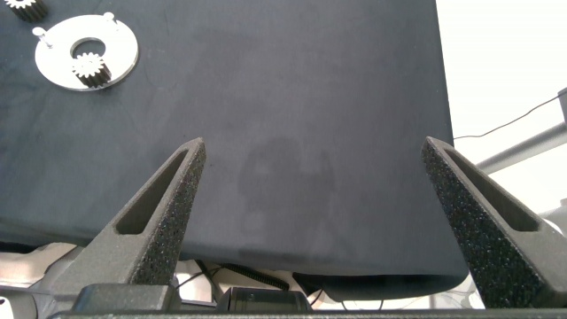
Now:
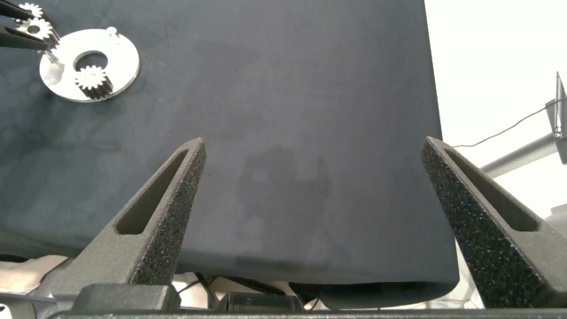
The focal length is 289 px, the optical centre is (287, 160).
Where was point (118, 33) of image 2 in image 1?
[115, 19]
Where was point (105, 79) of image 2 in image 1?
[103, 66]
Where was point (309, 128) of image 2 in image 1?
[313, 117]
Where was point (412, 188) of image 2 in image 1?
[419, 179]
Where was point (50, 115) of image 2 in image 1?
[47, 104]
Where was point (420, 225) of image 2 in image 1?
[427, 218]
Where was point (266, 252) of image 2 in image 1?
[269, 244]
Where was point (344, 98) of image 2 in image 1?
[349, 87]
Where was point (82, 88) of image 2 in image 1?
[79, 76]
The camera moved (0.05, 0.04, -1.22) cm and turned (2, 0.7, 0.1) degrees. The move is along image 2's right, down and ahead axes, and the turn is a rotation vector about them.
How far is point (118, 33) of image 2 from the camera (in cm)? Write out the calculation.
Same point in image 1: (115, 19)
Lens distortion: small
Without the rotation = (115, 19) rotated by (-2, -0.7, -0.1) degrees = (113, 31)
Disparity in x = 113 - 118 = -5 px, too small to triangulate
Estimated depth ≈ 46.4 cm
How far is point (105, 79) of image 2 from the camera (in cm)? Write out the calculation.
Same point in image 1: (103, 66)
Lens distortion: small
Without the rotation = (103, 66) rotated by (-2, -0.7, -0.1) degrees = (100, 77)
Disparity in x = 100 - 105 = -5 px, too small to triangulate
Estimated depth ≈ 40.5 cm
